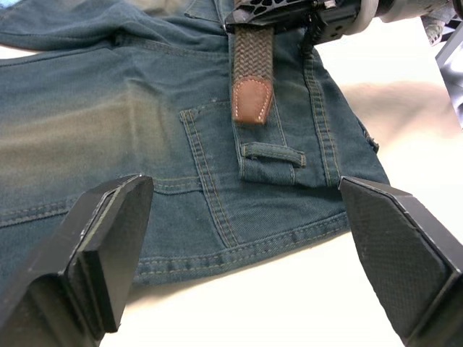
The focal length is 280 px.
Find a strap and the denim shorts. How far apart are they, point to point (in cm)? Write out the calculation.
Strap: at (253, 68), depth: about 21.2 cm
Denim shorts: at (123, 95), depth: about 25.1 cm
Offset in the image plane: about 11.3 cm
Depth offset = 25.1 - 21.2 = 3.9 cm
Distance = sqrt(offset in the image plane^2 + depth offset^2) = sqrt(11.3^2 + 3.9^2) = 12.0 cm
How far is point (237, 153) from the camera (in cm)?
21.4
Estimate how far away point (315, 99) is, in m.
0.244
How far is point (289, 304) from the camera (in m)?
0.175
